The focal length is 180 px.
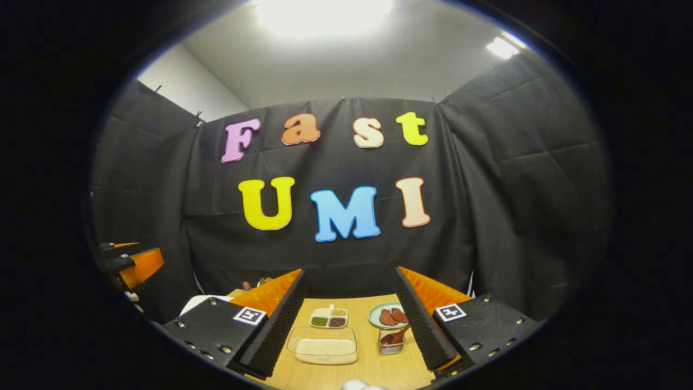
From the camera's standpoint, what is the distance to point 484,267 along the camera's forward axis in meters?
0.66

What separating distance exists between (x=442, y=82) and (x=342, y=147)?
190.3 centimetres

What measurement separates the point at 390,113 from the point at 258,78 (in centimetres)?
200.4

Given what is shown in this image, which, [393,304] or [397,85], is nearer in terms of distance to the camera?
[393,304]

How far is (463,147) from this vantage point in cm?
93.1

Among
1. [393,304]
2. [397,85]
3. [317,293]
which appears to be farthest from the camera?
[397,85]

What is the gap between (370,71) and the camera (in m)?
1.58

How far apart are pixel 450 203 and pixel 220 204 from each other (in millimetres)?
1355

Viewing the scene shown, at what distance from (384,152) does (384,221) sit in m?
0.46

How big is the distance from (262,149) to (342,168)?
481mm

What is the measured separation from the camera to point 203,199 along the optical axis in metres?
0.77

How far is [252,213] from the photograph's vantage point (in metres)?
0.82

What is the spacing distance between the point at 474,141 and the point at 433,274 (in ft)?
3.13

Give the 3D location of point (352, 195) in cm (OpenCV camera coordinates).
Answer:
(2.4, -1.2, 92.3)

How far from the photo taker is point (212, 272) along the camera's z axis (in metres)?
0.74

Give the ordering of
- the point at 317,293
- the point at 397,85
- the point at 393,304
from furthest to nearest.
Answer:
the point at 397,85 > the point at 317,293 > the point at 393,304

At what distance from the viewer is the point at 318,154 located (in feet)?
3.07

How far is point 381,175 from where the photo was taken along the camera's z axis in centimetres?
95.8

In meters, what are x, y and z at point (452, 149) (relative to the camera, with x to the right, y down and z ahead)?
(0.713, -0.377, 1.000)

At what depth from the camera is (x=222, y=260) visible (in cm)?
75.8

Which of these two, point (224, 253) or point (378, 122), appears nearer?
point (224, 253)

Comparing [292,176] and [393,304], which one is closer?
[393,304]

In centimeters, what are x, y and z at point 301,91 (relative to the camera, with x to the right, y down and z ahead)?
(-67.8, -173.7, 201.5)
